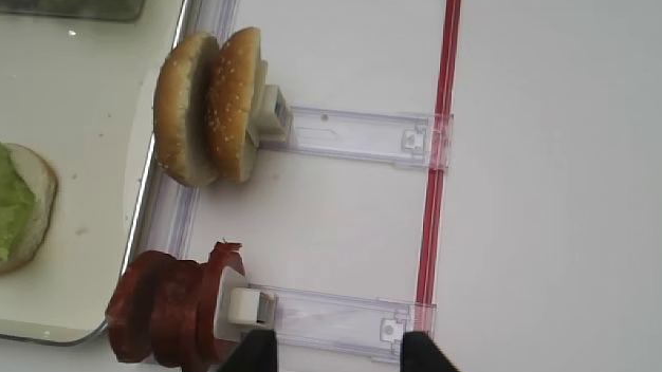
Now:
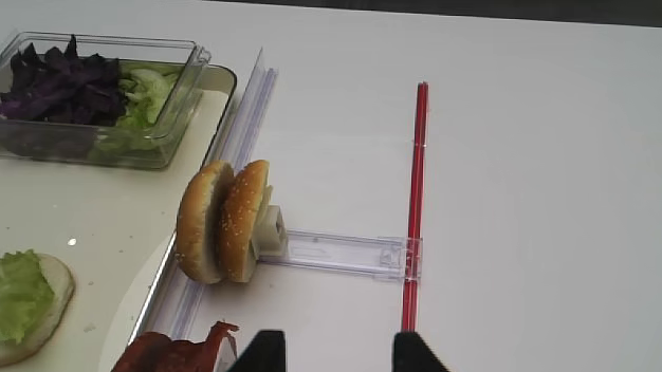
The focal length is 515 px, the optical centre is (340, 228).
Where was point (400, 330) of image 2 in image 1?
[422, 230]
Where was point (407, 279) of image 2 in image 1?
[433, 168]
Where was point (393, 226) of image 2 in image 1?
[419, 97]
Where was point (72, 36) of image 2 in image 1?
out of view
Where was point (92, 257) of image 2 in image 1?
[69, 143]
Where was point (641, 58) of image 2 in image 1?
out of view
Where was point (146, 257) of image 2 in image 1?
[130, 142]
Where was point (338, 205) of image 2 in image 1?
[352, 68]
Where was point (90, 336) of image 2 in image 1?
[84, 239]
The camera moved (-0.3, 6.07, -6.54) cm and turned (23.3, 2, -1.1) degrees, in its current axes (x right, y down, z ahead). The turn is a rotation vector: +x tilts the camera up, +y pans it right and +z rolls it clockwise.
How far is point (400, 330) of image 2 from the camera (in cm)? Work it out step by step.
Match in image 1: (422, 230)
Lens distortion: small
Without the rotation = (422, 230) rotated by (-23.3, -2, 1.1) degrees = (408, 453)
Shift in y = 453 − 330 = 123 px
Pixels from centre = 453 − 228 = 225 px
Depth = (focal length × move down − pixels from centre × move ahead) / shift = (515 × 6.07 − 225 × (-6.54)) / 123 = (3126.05 − (-1471.5)) / 123 = 4597.55 / 123 = 37.4 cm
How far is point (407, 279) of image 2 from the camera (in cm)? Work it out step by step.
Match in image 1: (433, 168)
Lens distortion: small
Without the rotation = (433, 168) rotated by (-23.3, -2, 1.1) degrees = (417, 384)
Shift in y = 384 − 279 = 105 px
Pixels from centre = 384 − 228 = 156 px
Depth = (focal length × move down − pixels from centre × move ahead) / shift = (515 × 6.07 − 156 × (-6.54)) / 105 = (3126.05 − (-1020.24)) / 105 = 4146.29 / 105 = 39.5 cm
